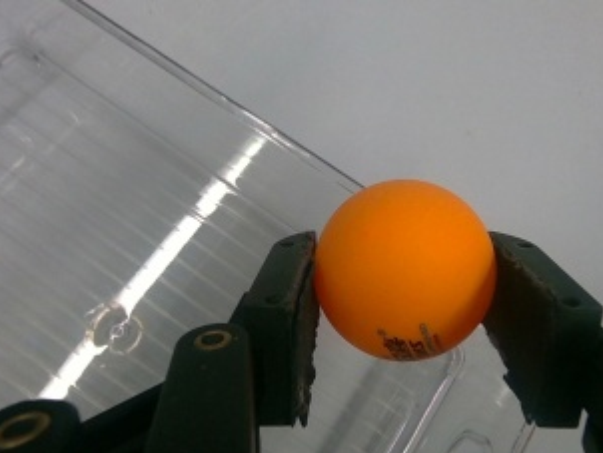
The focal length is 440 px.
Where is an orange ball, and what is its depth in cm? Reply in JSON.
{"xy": [406, 260], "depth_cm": 7.1}
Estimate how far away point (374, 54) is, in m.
0.23
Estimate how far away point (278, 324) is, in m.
0.07
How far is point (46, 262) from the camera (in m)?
0.18
